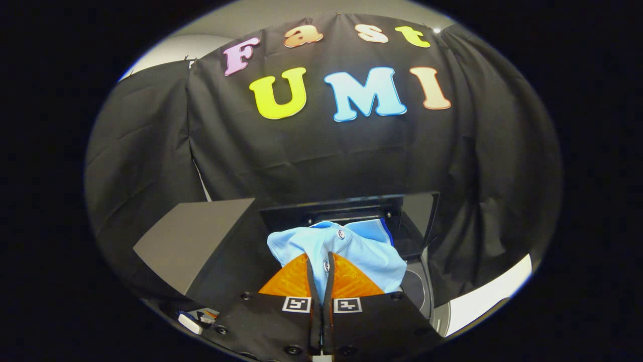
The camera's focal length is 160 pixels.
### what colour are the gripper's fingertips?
orange with dark edges

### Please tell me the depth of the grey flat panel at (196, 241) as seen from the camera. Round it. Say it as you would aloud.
Nine inches.

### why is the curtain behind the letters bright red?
the curtain isn't red, it's black.

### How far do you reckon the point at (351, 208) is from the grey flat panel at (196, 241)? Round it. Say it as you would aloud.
Thirteen inches.

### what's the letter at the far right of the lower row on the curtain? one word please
i

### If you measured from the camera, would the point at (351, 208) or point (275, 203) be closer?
The point at (351, 208).

